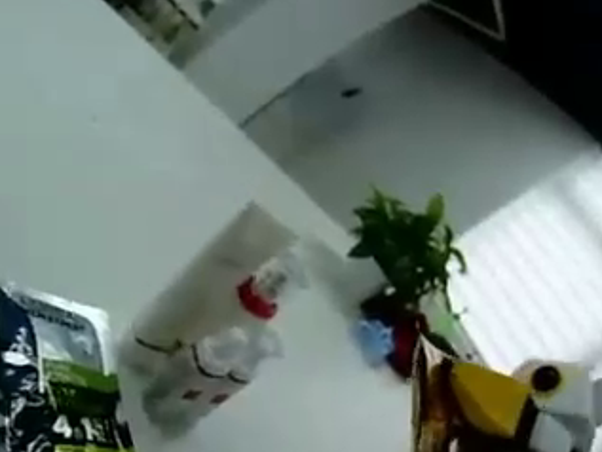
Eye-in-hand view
Measured from the camera, the red cap at 255,299 is 12.8 inches away.
The dark green pouch at 61,390 and the white tube at 206,283 are 5.5 inches apart.
The spot at 551,316 is at a depth of 77.9 inches.
